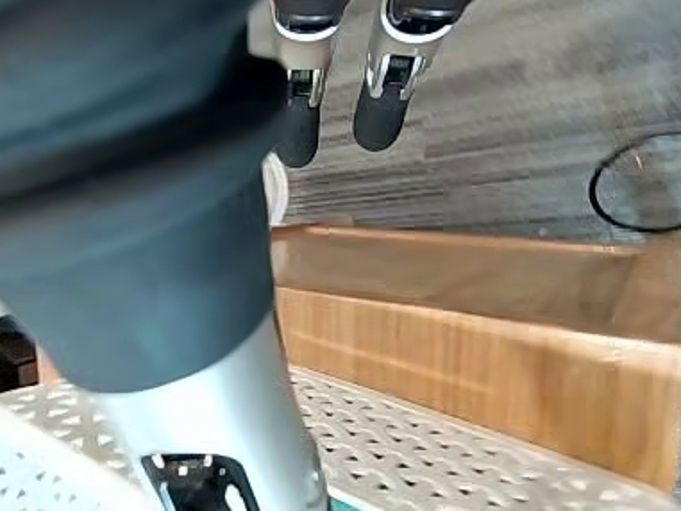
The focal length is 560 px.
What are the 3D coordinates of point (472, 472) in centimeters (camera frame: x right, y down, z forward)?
(4.3, 7.3, 19.8)

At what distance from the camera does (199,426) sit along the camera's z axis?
6.8 cm

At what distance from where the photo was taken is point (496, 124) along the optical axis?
2.212ft

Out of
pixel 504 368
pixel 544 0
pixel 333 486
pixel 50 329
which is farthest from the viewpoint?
pixel 544 0

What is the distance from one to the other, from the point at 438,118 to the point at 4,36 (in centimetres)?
69.2

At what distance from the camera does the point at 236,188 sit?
6.0cm

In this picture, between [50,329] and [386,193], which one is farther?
[386,193]

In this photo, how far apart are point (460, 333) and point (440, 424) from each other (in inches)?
1.49

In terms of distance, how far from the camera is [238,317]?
0.066 meters

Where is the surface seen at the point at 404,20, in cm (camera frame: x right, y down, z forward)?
(1.5, -6.0, 15.3)

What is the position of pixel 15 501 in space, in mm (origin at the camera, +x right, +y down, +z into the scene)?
(-143, 109, 227)

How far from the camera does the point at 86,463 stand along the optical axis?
0.529ft

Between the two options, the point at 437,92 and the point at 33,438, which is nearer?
the point at 33,438

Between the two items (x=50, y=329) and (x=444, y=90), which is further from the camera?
(x=444, y=90)

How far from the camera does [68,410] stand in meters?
0.194

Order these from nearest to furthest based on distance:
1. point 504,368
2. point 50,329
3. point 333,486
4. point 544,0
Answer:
point 50,329 < point 333,486 < point 504,368 < point 544,0

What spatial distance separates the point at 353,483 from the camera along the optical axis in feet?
0.589

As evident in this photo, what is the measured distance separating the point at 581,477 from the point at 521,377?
40 millimetres

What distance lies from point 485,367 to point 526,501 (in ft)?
0.202

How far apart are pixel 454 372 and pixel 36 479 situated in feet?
0.624

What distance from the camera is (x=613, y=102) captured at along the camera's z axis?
0.619m

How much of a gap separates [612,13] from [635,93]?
0.081 m

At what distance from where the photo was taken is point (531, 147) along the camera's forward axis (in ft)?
2.166
